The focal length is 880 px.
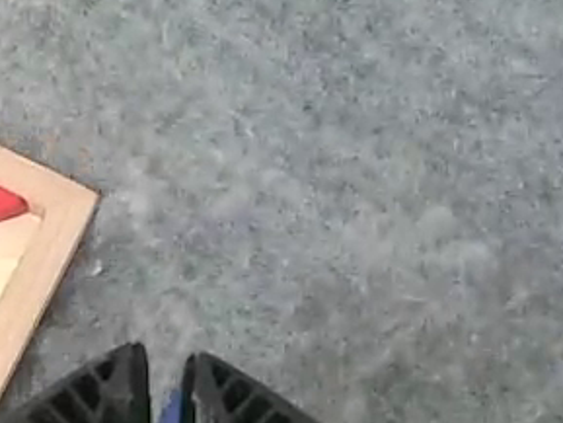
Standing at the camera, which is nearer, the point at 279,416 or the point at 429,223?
the point at 279,416

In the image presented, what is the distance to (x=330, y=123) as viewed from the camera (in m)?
0.238

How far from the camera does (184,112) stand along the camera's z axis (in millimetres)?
228

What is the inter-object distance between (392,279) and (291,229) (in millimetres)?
29

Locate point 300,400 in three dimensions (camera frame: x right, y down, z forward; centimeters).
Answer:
(0.5, 4.5, 21.3)

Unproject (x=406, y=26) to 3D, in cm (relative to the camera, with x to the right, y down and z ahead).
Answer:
(3.5, -5.2, 25.4)

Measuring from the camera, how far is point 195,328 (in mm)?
212

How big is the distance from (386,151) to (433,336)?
0.050m

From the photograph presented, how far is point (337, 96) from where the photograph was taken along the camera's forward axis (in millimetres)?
241

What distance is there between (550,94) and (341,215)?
0.074 metres

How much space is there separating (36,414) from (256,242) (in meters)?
0.113

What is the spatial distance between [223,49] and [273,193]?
1.65 inches

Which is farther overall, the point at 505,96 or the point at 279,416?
the point at 505,96

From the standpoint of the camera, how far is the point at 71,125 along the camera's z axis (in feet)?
0.716

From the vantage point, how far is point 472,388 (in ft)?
0.738

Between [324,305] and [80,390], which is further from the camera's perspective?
[324,305]

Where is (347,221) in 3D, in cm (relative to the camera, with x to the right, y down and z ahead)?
(1.7, 0.3, 23.0)

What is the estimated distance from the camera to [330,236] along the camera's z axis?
0.228 meters

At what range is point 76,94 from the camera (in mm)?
221

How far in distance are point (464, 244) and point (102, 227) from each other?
9.4cm

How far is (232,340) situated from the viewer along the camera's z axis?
0.213 m
